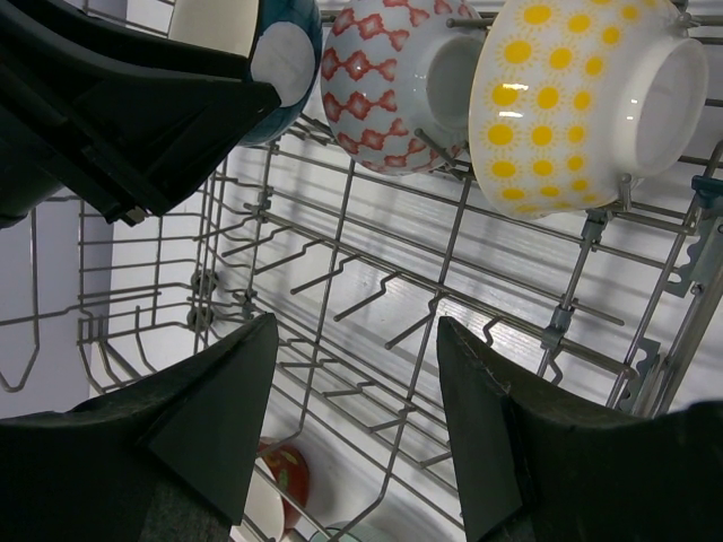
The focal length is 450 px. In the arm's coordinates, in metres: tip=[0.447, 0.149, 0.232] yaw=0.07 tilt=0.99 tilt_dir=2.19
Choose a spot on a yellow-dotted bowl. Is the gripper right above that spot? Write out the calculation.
Yellow-dotted bowl: pixel (591, 87)
Where the gripper would land: (552, 276)
Error right in the image ≈ 0.052 m
Error up in the image ≈ 0.085 m
Image right, in the arm's axes = (cos(yaw), sin(yaw)) = (cos(0.07), sin(0.07)) = (0.998, 0.070)
Image up, in the arm's axes = (-sin(yaw), cos(yaw)) = (-0.070, 0.998)
Move = error right × image right + error up × image up = 0.052 × (0.998, 0.070) + 0.085 × (-0.070, 0.998) = (0.046, 0.088) m
Target = tip + move = (0.447, 0.149) + (0.046, 0.088) = (0.493, 0.237) m
Distance to move = √(0.046² + 0.088²) = 0.099 m
Lined up (within 0.02 m)? 0.099 ≥ 0.02, so no
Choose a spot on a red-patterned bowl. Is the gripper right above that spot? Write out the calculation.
Red-patterned bowl: pixel (398, 68)
Where the gripper would land: (552, 276)
Error right in the image ≈ -0.044 m
Error up in the image ≈ 0.115 m
Image right, in the arm's axes = (cos(yaw), sin(yaw)) = (cos(0.07), sin(0.07)) = (0.998, 0.070)
Image up, in the arm's axes = (-sin(yaw), cos(yaw)) = (-0.070, 0.998)
Move = error right × image right + error up × image up = -0.044 × (0.998, 0.070) + 0.115 × (-0.070, 0.998) = (-0.052, 0.112) m
Target = tip + move = (0.447, 0.149) + (-0.052, 0.112) = (0.395, 0.261) m
Distance to move = √((-0.052)² + 0.112²) = 0.123 m
Lined up (within 0.02 m)? 0.123 ≥ 0.02, so no
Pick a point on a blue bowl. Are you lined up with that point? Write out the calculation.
Blue bowl: pixel (272, 59)
Where the gripper would land: (552, 276)
Error right in the image ≈ -0.090 m
Error up in the image ≈ 0.118 m
Image right, in the arm's axes = (cos(yaw), sin(yaw)) = (cos(0.07), sin(0.07)) = (0.998, 0.070)
Image up, in the arm's axes = (-sin(yaw), cos(yaw)) = (-0.070, 0.998)
Move = error right × image right + error up × image up = -0.090 × (0.998, 0.070) + 0.118 × (-0.070, 0.998) = (-0.098, 0.111) m
Target = tip + move = (0.447, 0.149) + (-0.098, 0.111) = (0.349, 0.260) m
Distance to move = √((-0.098)² + 0.111²) = 0.148 m
Lined up (within 0.02 m)? 0.148 ≥ 0.02, so no
